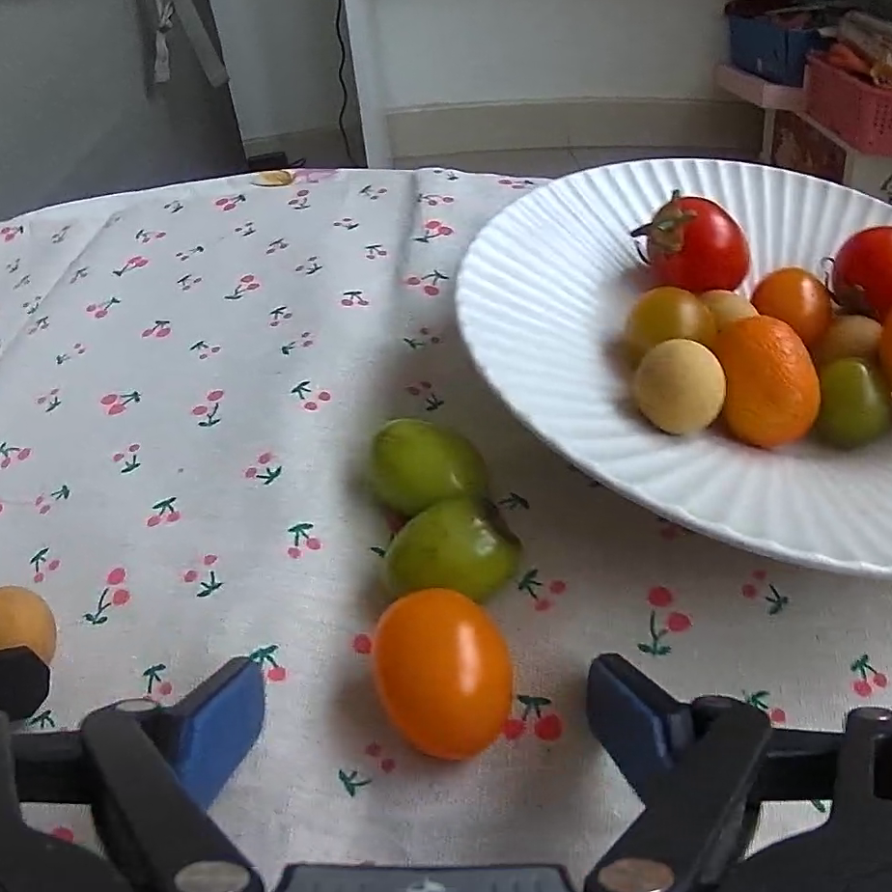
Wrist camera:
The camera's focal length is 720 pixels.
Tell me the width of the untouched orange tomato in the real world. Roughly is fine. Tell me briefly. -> About 1 inch.
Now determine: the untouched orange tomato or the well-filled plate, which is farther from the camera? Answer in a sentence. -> It's the well-filled plate.
